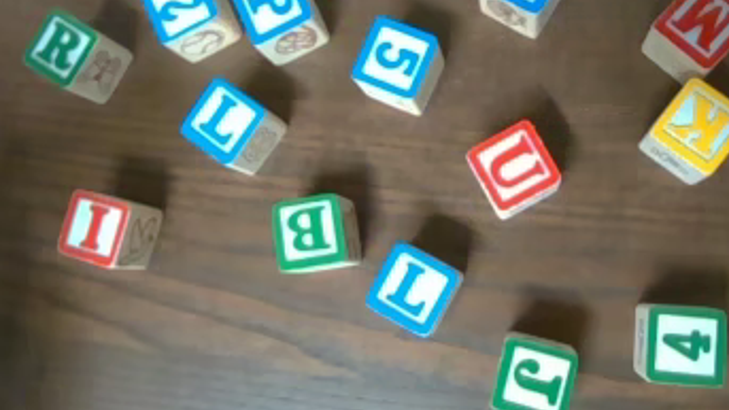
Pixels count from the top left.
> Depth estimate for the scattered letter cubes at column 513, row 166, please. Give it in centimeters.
Approx. 28.8cm.
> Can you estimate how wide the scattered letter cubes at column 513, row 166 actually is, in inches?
Approx. 1.2in.
